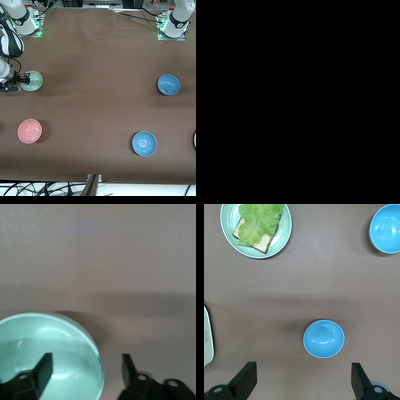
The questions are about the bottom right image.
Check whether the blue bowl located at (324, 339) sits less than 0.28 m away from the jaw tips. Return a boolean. false
